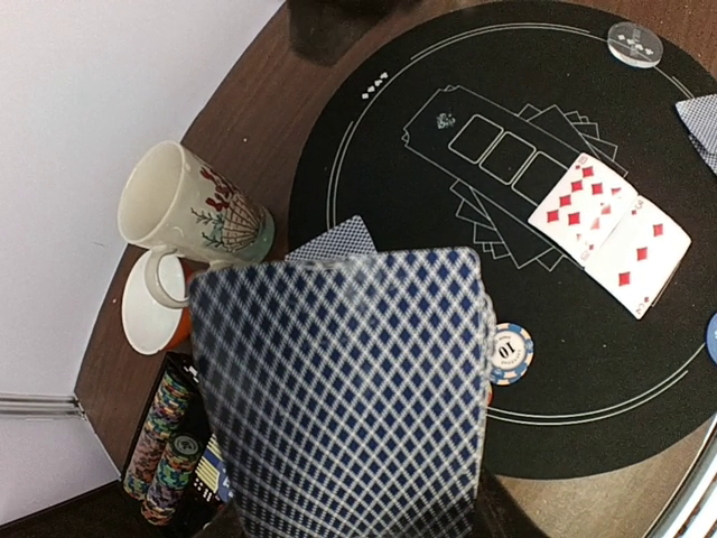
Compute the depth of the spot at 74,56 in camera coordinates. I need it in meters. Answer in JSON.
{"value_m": 0.307}
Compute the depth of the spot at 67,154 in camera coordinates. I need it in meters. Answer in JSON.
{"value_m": 0.366}
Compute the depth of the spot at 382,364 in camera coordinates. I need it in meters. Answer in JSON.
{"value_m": 0.070}
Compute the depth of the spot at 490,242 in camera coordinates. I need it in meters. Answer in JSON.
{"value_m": 0.295}
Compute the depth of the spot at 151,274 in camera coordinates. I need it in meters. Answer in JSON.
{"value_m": 0.267}
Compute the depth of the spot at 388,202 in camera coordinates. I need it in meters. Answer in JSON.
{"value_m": 0.336}
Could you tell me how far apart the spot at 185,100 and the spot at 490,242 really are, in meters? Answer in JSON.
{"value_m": 0.469}
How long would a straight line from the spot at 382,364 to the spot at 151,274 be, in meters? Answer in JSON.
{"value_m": 0.265}
